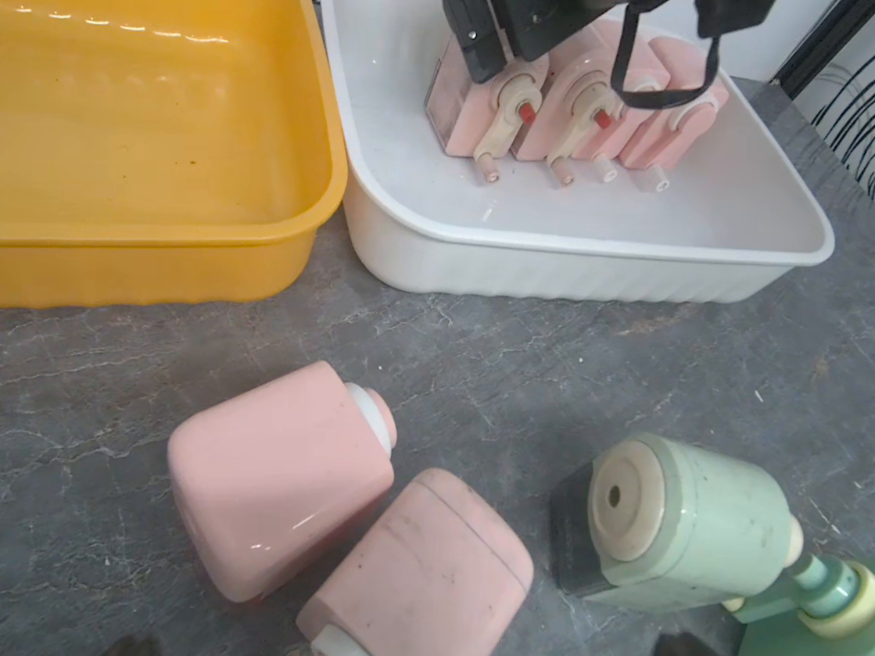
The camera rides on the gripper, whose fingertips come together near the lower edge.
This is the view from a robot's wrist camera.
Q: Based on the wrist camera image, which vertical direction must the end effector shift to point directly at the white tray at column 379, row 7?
up
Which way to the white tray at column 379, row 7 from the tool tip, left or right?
left
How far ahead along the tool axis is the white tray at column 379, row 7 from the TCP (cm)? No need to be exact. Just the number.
40
